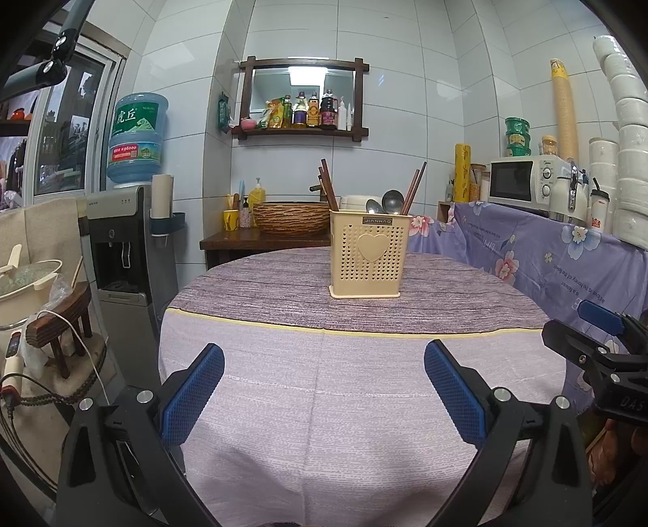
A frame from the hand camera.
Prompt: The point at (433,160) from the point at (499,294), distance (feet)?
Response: 4.0 ft

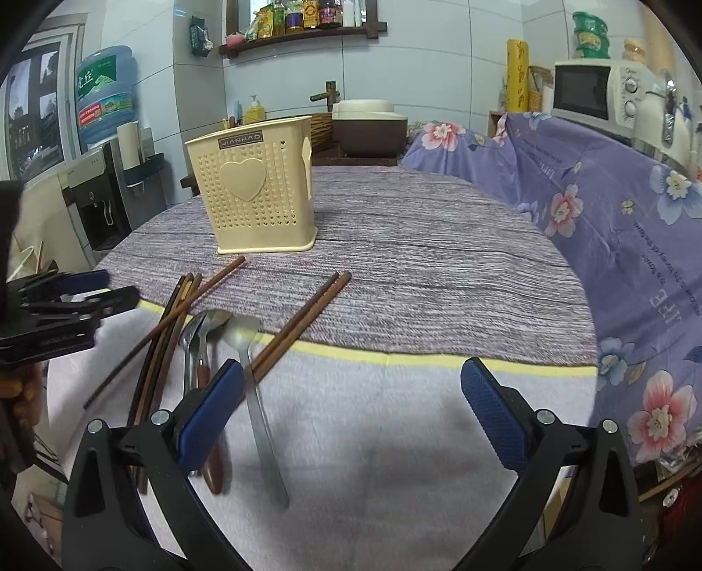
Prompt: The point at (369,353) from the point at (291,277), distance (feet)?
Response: 0.4 ft

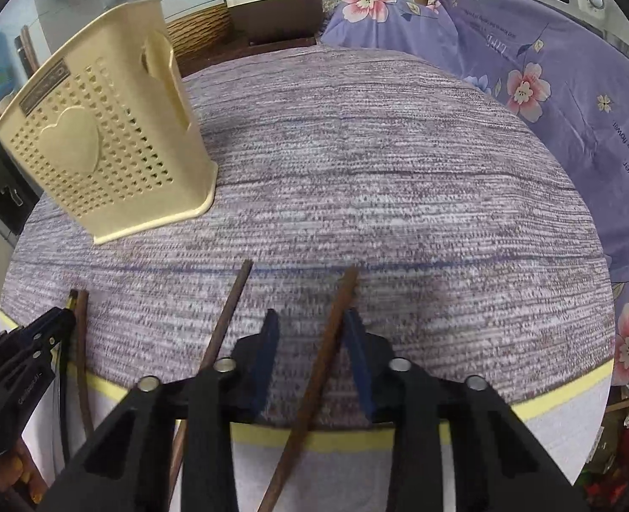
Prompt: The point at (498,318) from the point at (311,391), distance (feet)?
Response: 0.4 ft

